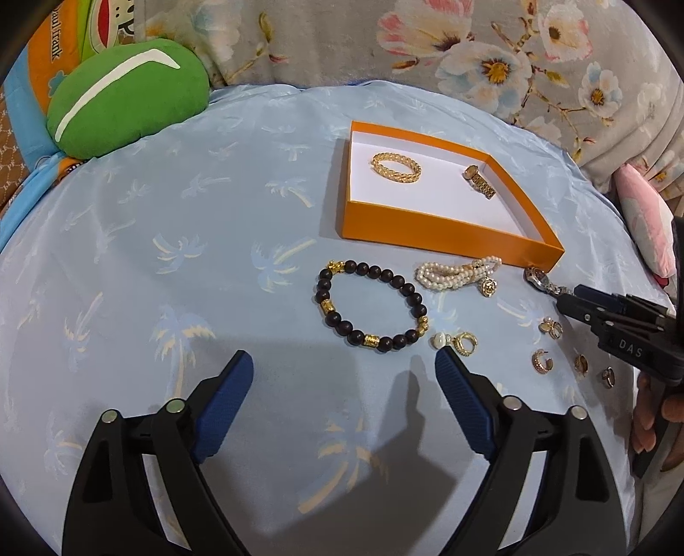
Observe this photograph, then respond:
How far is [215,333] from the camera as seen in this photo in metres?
0.129

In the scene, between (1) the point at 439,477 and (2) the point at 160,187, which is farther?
(2) the point at 160,187

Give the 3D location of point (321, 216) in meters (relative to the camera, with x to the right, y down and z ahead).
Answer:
(-0.016, -0.048, 0.204)

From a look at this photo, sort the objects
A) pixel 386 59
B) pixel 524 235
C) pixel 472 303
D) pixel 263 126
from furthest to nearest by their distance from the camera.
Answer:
pixel 386 59
pixel 263 126
pixel 524 235
pixel 472 303

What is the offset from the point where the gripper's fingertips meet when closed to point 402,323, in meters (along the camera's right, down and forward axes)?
(0.035, -0.008, 0.019)

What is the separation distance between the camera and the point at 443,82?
0.418 meters

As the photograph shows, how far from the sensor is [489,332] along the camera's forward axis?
0.151 metres

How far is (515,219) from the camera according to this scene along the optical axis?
9.98 inches

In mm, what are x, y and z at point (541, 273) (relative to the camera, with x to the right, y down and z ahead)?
(183, -4, 191)

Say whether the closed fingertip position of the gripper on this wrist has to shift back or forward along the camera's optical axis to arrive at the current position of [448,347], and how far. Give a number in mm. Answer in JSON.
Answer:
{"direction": "back", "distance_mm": 23}

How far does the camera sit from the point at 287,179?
0.779ft

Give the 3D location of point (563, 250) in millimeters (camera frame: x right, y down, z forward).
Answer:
(204, -25, 177)

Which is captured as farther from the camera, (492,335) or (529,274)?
(529,274)

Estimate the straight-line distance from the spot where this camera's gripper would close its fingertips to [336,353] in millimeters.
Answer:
5

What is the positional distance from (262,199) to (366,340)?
0.149 metres

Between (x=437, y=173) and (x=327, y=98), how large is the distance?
0.867ft

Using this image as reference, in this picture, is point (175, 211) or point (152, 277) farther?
point (175, 211)

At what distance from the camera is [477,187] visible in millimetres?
283

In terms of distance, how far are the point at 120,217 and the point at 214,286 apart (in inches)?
5.77

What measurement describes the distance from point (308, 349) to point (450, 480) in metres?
0.101

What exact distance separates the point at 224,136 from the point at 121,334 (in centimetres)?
29.7

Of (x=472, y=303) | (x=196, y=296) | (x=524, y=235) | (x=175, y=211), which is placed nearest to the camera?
(x=196, y=296)

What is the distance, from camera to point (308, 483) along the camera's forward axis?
0.289ft

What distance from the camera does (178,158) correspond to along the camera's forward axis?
0.831ft

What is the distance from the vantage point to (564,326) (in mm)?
162

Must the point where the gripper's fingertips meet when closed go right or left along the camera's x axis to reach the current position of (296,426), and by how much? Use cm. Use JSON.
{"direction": "left", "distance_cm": 2.1}

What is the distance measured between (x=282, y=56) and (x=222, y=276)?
1.638 ft
